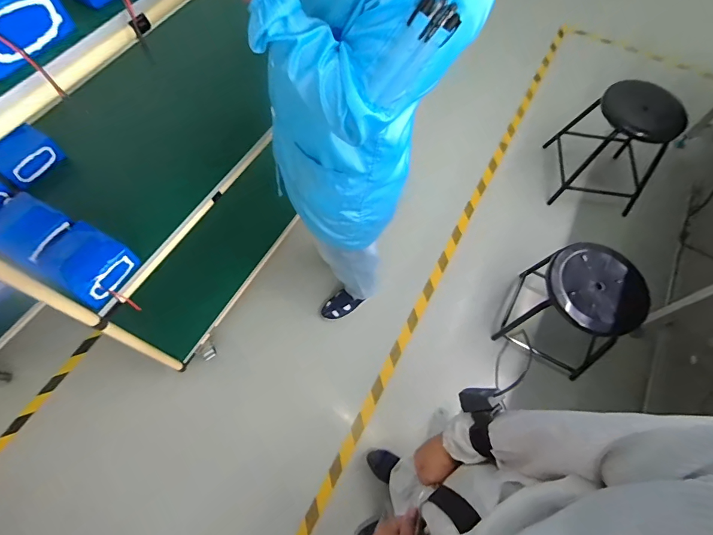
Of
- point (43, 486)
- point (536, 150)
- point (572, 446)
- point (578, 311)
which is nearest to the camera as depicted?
point (572, 446)

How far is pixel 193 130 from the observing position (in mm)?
1018

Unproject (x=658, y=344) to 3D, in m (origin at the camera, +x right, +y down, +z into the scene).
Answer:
(1.116, 0.285, 1.463)

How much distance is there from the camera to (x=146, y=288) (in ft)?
4.304

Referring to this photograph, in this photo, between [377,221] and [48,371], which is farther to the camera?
[48,371]

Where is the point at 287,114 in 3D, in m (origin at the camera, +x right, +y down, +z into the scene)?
(-0.134, -0.297, 0.761)

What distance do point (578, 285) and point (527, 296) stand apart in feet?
1.285

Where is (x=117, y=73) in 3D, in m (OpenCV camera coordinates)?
(-0.535, -0.433, 0.875)

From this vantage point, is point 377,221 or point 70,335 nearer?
point 377,221

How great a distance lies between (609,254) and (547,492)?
3.461ft

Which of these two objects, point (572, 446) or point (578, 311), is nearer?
point (572, 446)

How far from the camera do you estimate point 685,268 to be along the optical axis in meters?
1.359

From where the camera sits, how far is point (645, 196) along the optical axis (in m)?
1.645

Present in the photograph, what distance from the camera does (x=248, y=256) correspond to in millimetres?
1565

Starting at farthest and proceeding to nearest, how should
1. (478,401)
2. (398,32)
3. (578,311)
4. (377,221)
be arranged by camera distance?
(578,311) → (377,221) → (478,401) → (398,32)

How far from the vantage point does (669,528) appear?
0.248m

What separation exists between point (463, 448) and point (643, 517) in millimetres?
331

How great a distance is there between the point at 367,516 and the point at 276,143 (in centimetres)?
117.9

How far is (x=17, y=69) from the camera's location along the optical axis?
54.0 centimetres

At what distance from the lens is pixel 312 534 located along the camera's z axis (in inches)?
49.82

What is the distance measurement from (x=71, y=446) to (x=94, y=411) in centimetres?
12.8

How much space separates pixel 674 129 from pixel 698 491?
158.0 centimetres

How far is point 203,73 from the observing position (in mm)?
959
